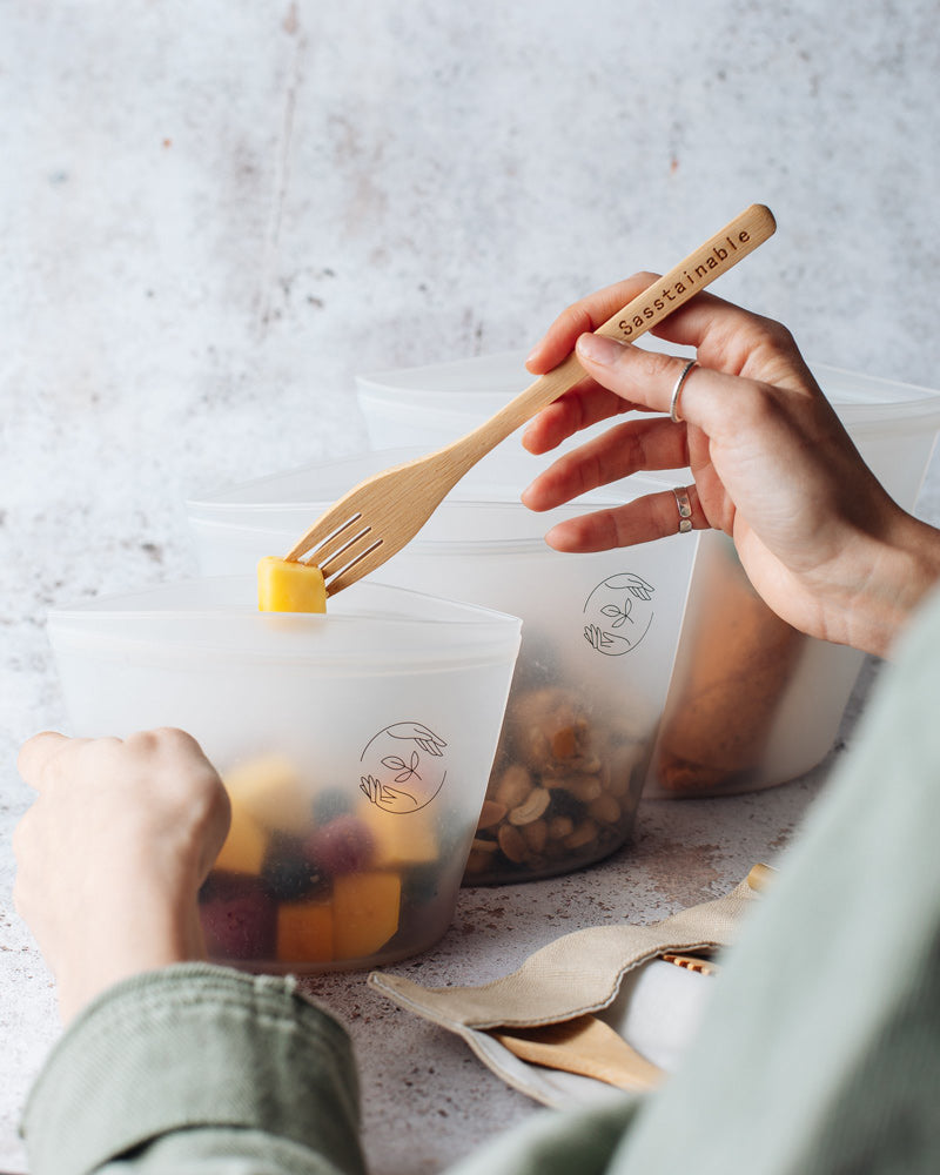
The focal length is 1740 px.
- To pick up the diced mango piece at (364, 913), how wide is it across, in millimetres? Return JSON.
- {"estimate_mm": 22}
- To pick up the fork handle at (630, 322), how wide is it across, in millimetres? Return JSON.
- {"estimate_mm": 10}
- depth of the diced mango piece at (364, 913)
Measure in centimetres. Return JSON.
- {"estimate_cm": 54.9}
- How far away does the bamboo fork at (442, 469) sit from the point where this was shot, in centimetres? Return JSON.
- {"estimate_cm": 56.8}
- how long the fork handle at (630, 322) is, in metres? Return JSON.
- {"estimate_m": 0.128}
